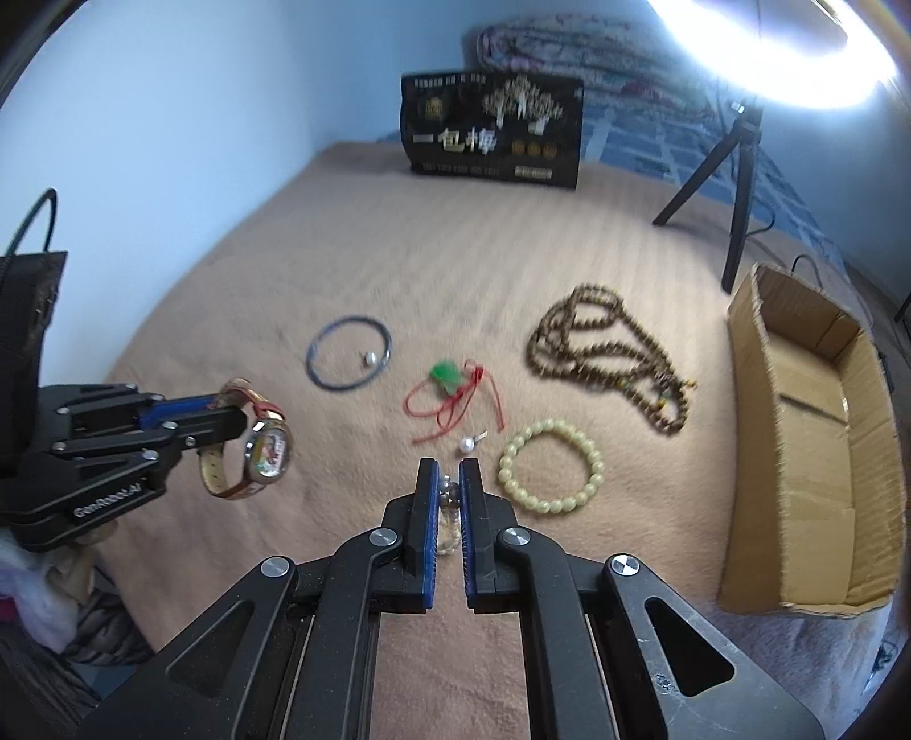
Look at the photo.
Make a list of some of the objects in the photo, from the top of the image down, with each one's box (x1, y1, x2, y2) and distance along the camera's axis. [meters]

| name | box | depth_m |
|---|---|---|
| black package | [400, 72, 583, 188] | 0.341 |
| brown bead necklace | [527, 284, 696, 435] | 0.220 |
| pale green bead bracelet | [498, 418, 604, 514] | 0.207 |

